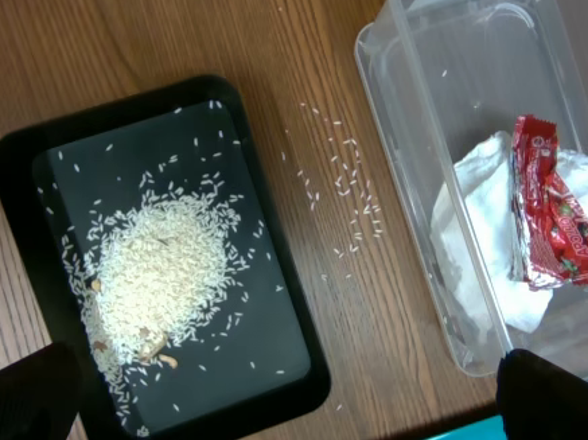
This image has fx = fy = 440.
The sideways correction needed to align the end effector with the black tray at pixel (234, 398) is 4.9 cm left.
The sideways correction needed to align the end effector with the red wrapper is 20.6 cm right.
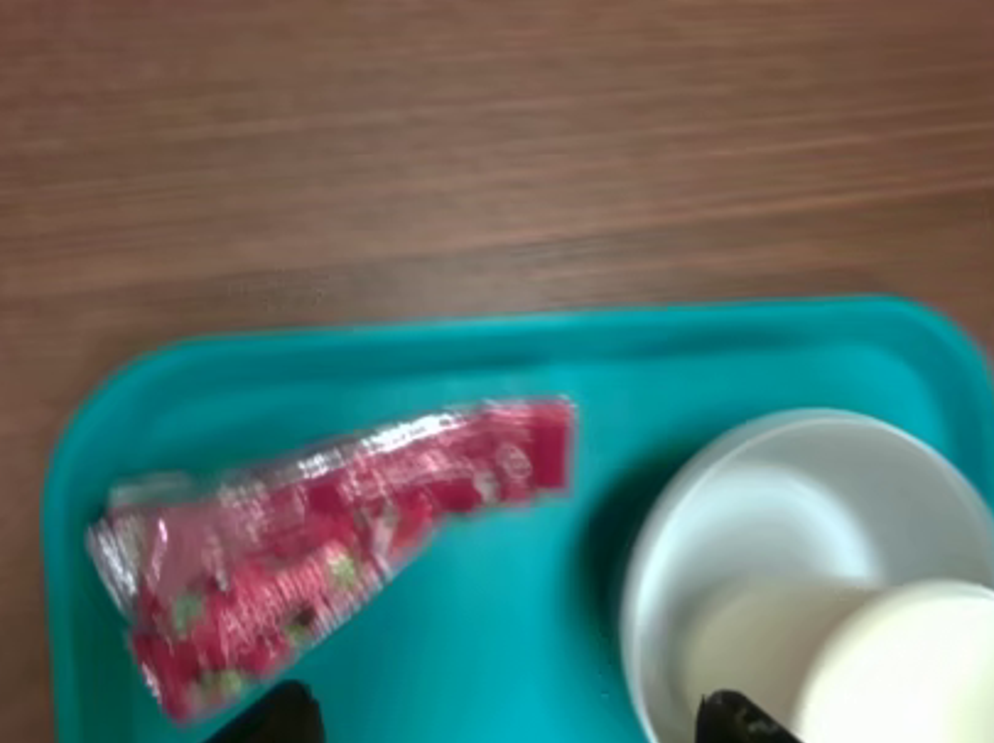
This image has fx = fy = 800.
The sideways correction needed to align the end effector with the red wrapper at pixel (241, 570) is 7.3 cm left.
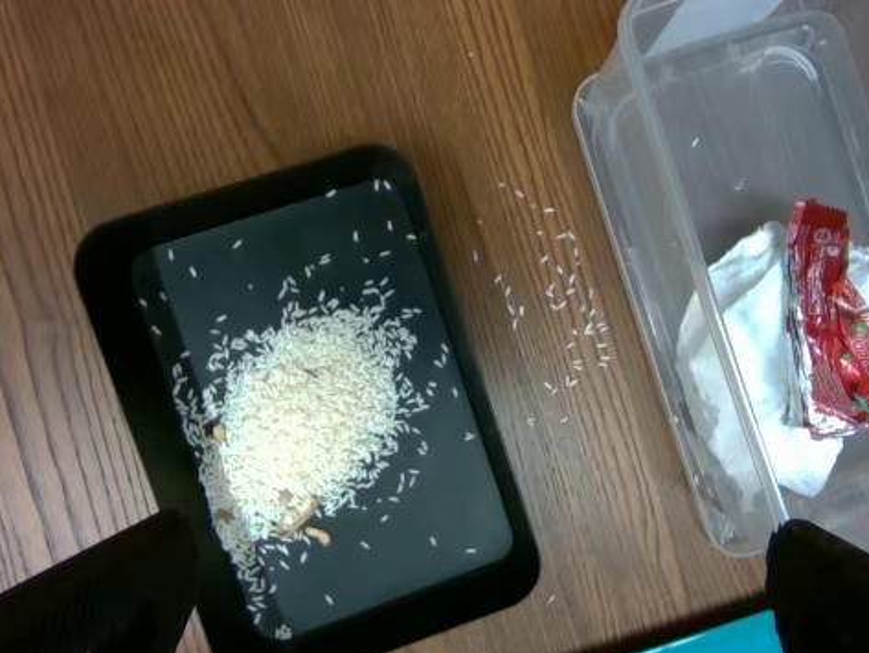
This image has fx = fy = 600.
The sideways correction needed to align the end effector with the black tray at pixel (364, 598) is 7.5 cm left.
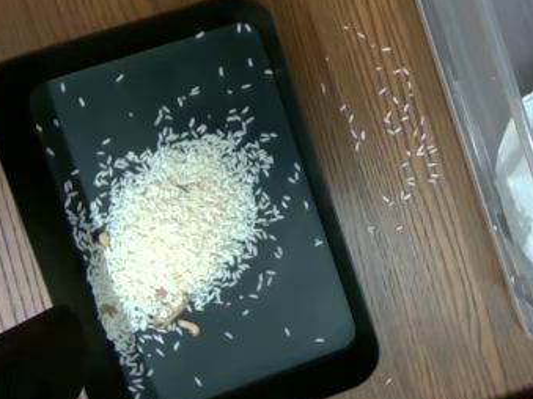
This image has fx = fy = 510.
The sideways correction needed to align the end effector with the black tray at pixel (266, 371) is 4.9 cm left.
